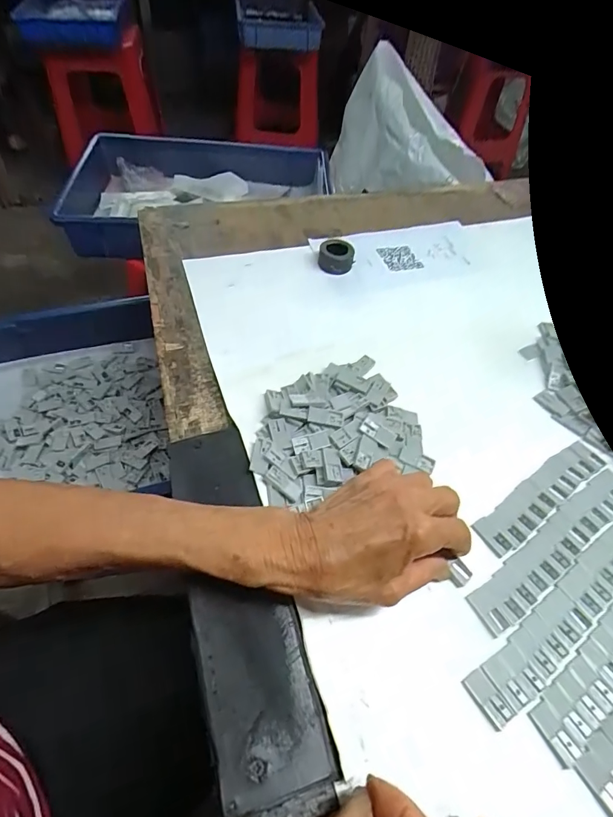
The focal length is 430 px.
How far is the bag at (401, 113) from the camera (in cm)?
84.6
